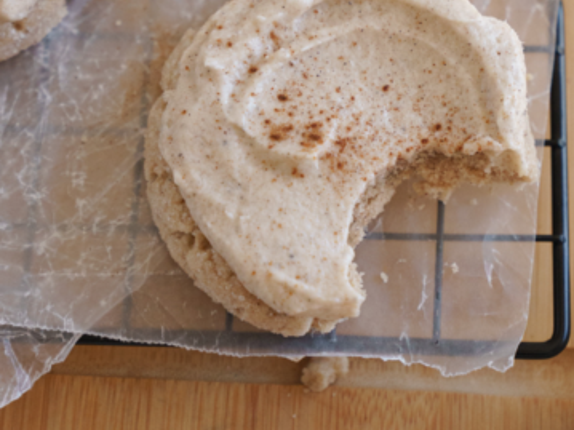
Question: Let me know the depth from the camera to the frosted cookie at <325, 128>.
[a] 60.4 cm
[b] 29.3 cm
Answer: b

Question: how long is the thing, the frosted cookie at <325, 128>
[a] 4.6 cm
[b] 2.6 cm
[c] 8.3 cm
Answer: c

